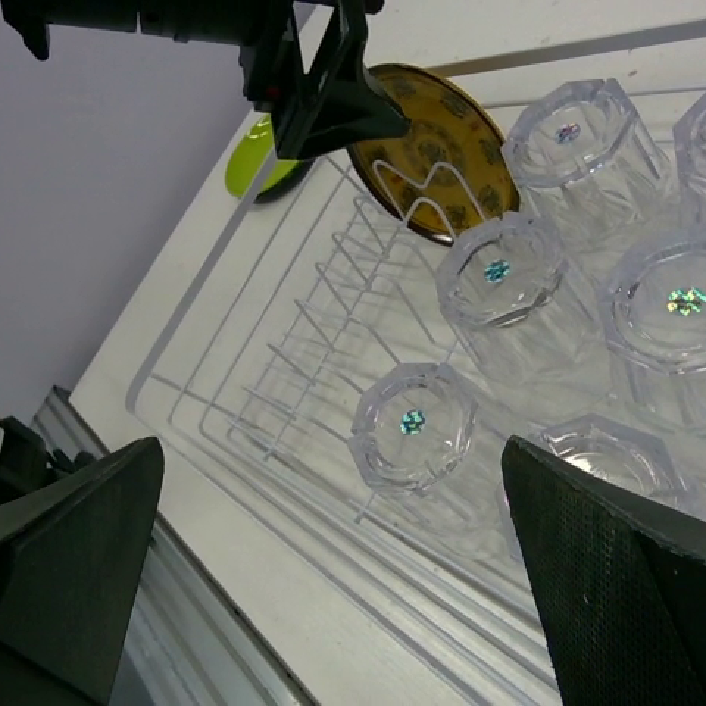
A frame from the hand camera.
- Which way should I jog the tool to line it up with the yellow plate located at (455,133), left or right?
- Right.
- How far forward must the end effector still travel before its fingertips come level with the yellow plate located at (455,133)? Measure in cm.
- 26 cm.
